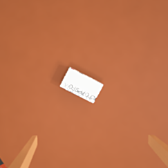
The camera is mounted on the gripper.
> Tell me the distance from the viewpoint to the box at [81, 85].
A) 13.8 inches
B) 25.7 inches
A
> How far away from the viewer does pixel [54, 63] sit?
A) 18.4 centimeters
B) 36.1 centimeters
B
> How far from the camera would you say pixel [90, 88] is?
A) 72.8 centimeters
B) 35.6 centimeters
B
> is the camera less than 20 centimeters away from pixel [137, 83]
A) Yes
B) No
B
